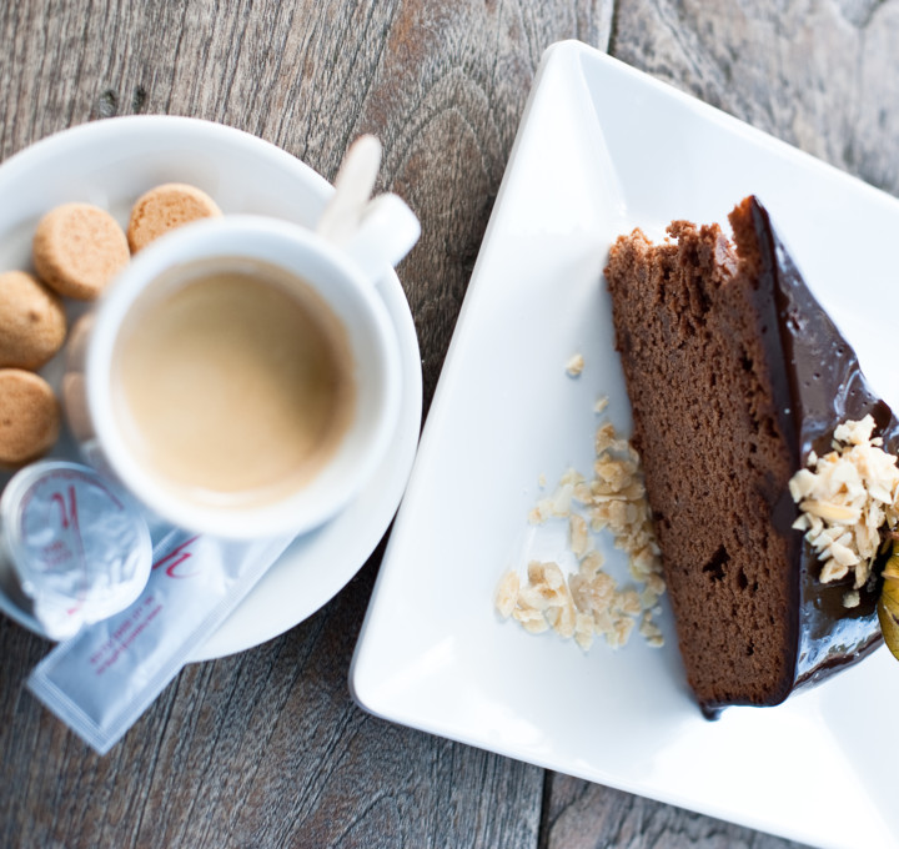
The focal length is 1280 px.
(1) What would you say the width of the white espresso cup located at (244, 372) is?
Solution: About 7.8 cm.
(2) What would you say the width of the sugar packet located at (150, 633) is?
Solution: About 2.0 cm.
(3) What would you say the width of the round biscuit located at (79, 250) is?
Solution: About 2.3 cm.
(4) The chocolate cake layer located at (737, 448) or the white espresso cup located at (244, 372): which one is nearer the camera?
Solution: That's the white espresso cup.
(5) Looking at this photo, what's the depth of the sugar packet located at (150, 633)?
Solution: Close to 32.8 cm.
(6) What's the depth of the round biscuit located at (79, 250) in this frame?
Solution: About 31.1 cm.
